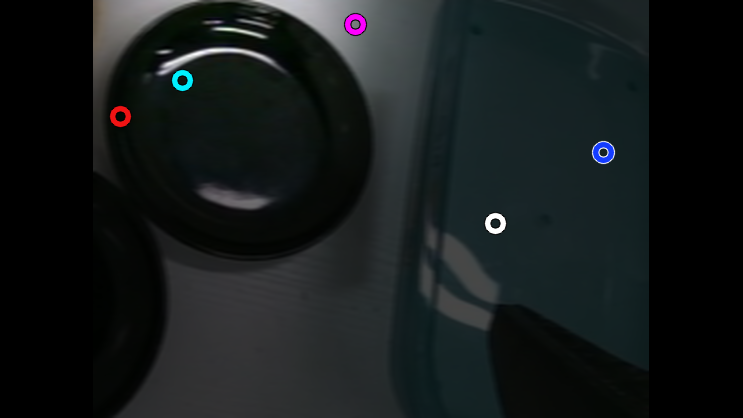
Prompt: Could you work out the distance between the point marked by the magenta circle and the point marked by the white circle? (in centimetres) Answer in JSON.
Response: {"answer_cm": 15.1}

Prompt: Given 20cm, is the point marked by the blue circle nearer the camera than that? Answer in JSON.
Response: {"answer": false}

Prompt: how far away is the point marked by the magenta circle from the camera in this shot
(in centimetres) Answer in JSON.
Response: {"answer_cm": 46.4}

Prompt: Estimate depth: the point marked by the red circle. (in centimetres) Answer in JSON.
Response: {"answer_cm": 37.1}

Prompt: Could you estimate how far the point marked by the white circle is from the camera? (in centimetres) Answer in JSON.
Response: {"answer_cm": 46.8}

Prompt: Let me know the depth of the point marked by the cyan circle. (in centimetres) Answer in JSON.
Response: {"answer_cm": 39.7}

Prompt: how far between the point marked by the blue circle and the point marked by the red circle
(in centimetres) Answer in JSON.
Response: {"answer_cm": 31.9}

